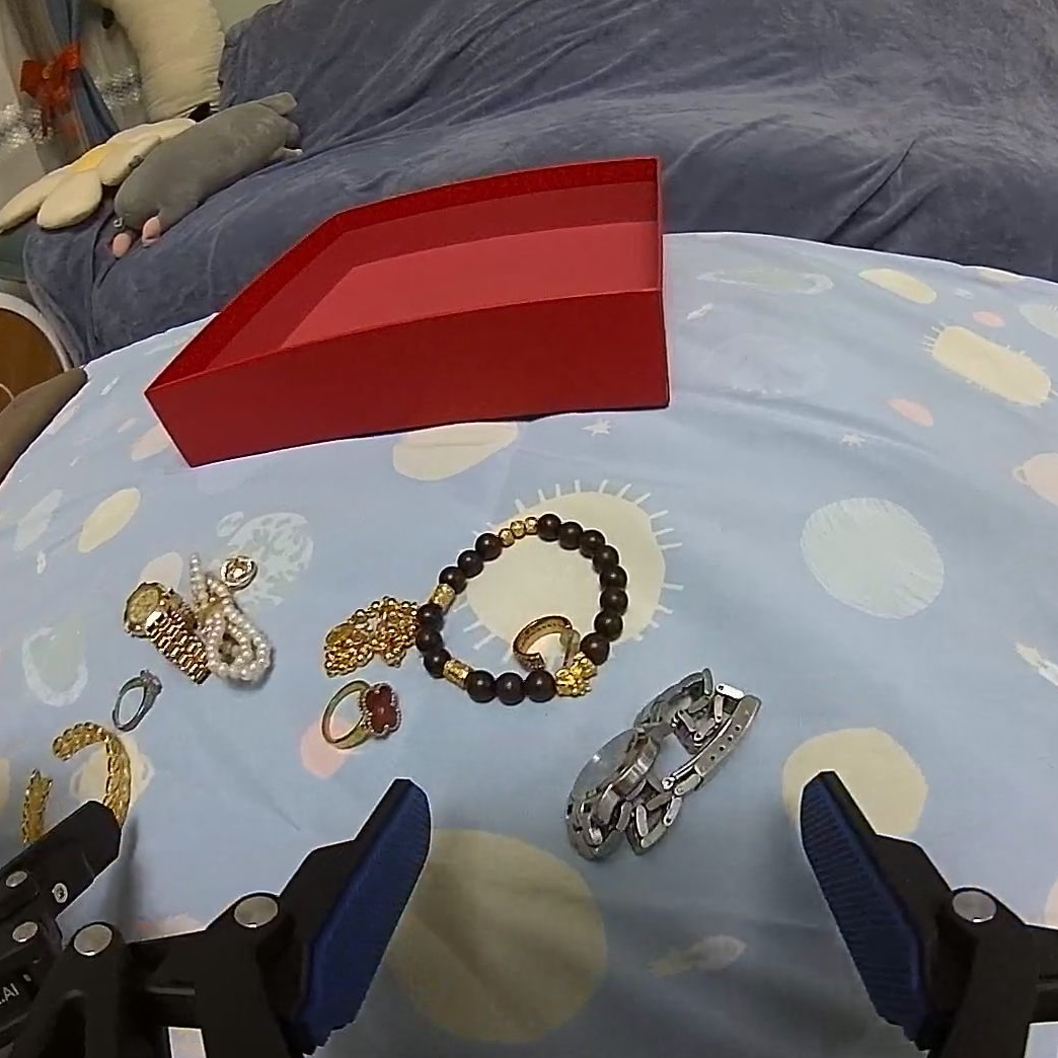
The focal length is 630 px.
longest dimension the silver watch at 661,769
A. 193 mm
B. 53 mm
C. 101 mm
B
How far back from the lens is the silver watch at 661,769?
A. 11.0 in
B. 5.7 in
B
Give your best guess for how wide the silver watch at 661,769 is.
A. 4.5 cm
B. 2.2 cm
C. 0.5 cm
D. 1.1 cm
B
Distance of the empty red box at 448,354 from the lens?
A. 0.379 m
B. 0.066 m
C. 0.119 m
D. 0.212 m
D
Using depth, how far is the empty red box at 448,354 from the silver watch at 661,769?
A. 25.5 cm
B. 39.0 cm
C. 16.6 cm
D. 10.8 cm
C
